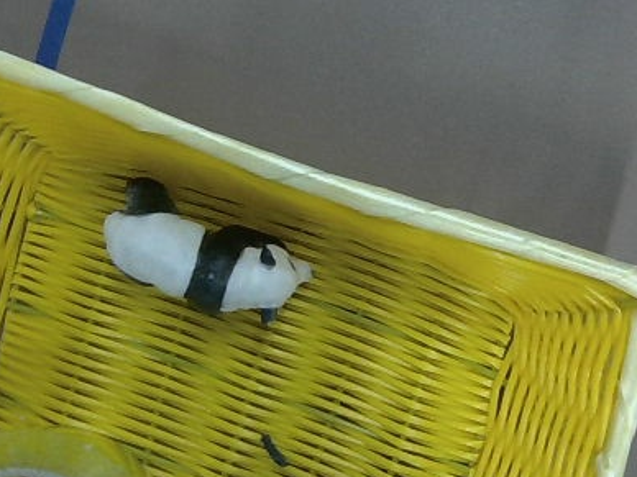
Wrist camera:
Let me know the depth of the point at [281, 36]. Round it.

0.33 metres

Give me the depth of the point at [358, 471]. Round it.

0.33 metres

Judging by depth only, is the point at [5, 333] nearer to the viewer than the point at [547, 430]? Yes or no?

no

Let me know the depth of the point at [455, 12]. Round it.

0.32 metres

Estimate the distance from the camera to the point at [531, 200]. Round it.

0.33 metres

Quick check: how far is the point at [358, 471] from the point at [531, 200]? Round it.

0.14 metres

